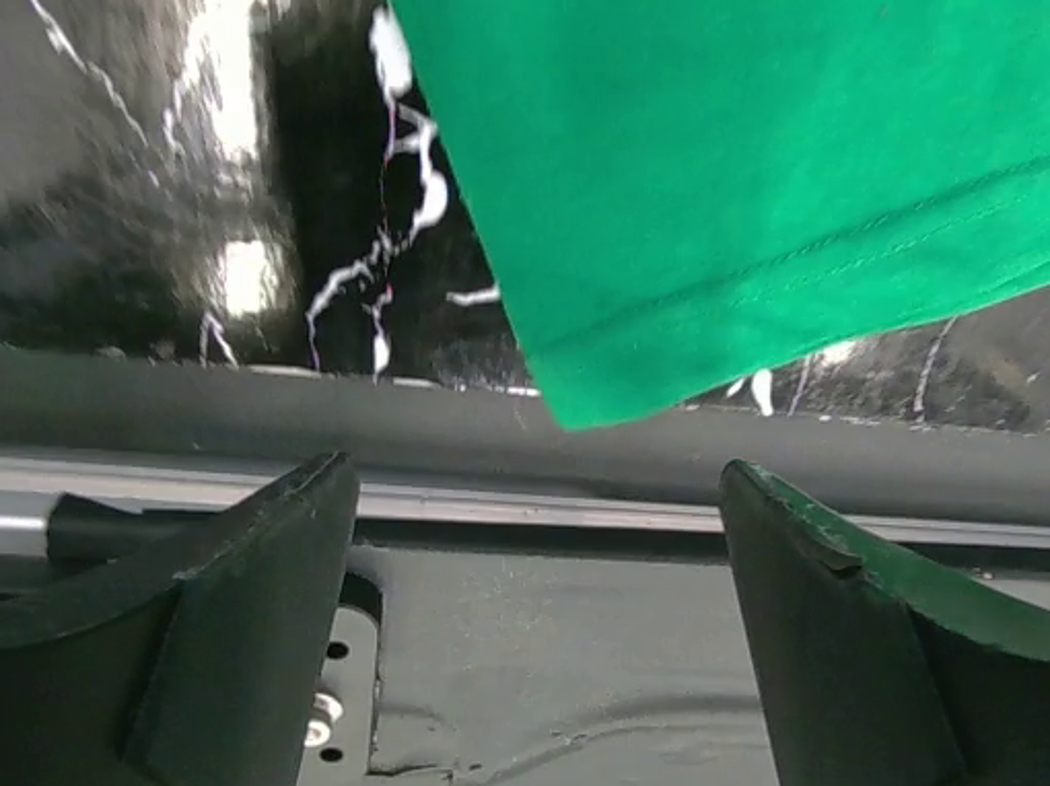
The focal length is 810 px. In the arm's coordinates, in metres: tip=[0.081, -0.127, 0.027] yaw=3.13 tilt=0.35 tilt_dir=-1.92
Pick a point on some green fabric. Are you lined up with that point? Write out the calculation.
Green fabric: at (764, 122)
Spot straight below the gripper: (523, 411)
Offset right in the picture ≈ 0.040 m
Offset up in the picture ≈ 0.061 m
Picture right, in the arm's axes = (cos(yaw), sin(yaw)) = (cos(3.13), sin(3.13)) = (-1.000, 0.012)
Picture up, in the arm's axes = (-sin(yaw), cos(yaw)) = (-0.012, -1.000)
Move = offset right × picture right + offset up × picture up = 0.040 × (-1.000, 0.012) + 0.061 × (-0.012, -1.000) = (-0.041, -0.061) m
Target = tip + move = (0.081, -0.127) + (-0.041, -0.061) = (0.040, -0.188) m
Length of the move = √((-0.041)² + (-0.061)²) = 0.073 m
Lined up (within 0.02 m)? 0.073 ≥ 0.02, so no
